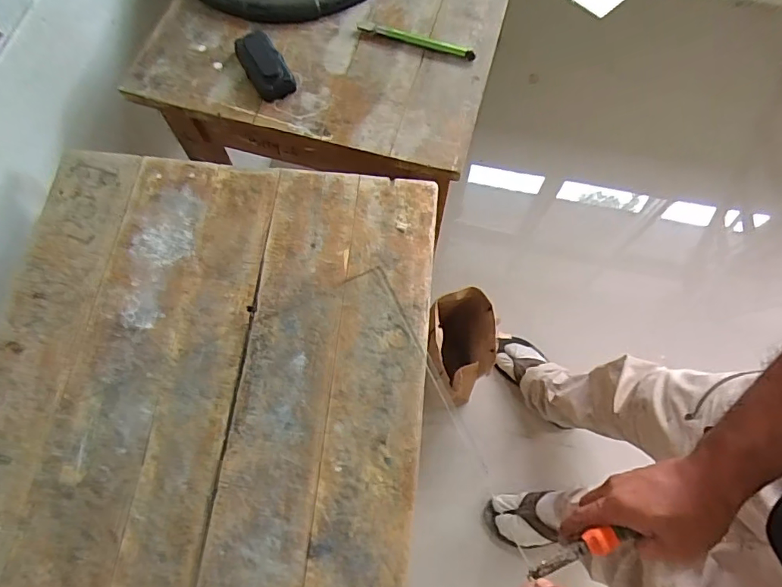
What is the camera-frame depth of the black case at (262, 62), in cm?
66.6
